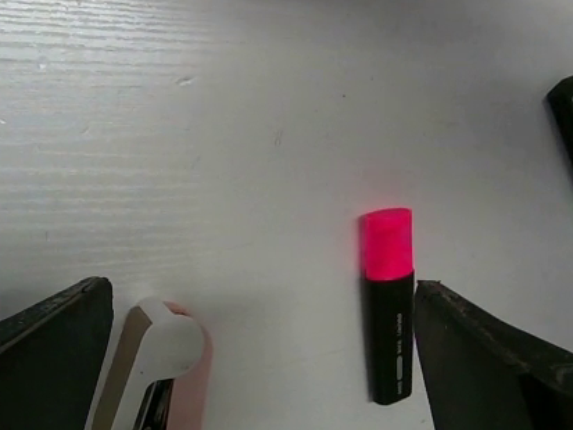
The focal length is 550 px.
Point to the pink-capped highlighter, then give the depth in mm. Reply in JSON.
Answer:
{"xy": [386, 322], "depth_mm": 279}

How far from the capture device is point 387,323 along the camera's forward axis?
279 millimetres

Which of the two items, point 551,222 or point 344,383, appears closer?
point 344,383

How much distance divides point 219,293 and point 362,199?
0.086 meters

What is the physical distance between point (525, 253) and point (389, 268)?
0.119m

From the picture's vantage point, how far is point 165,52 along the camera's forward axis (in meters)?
0.219

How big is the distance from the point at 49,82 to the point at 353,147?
13.8 cm

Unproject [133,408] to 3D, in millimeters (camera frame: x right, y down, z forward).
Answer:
(-59, 75, 207)

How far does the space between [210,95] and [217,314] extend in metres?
0.097

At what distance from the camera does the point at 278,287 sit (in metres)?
0.259

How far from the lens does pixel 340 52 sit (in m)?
0.257

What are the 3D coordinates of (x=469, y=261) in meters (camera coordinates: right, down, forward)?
(0.107, 0.027, 0.317)

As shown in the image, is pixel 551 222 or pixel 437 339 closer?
pixel 437 339

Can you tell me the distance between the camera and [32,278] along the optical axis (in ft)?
0.679

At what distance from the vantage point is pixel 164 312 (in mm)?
214

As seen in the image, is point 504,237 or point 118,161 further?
point 504,237

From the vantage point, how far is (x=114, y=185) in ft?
0.711

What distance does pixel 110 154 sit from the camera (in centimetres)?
21.4
